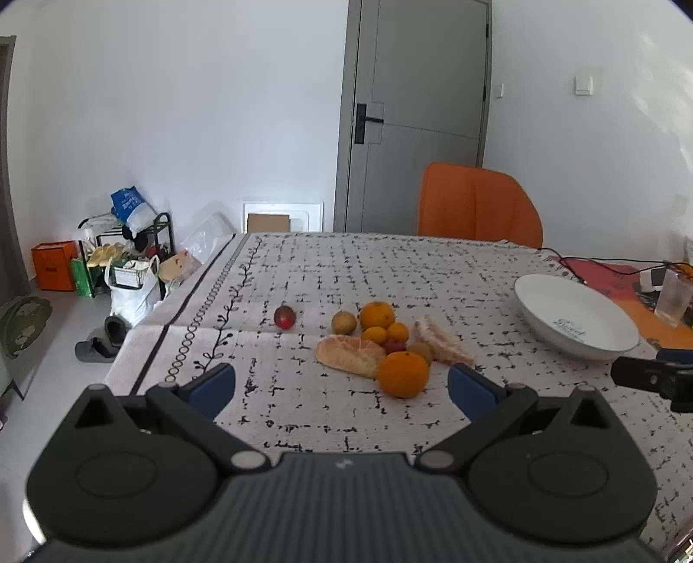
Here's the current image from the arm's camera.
### Reading the scene left to right like a line of text, which comes first, the small orange at pixel x=403, y=372 or the dark red fruit at pixel x=285, y=317?
the dark red fruit

### Suppose the robot spins its wrist half a turn around the camera's viewing axis. Would the dark red fruit at pixel x=285, y=317 then appear left or right of the small orange at pixel x=403, y=372?
right

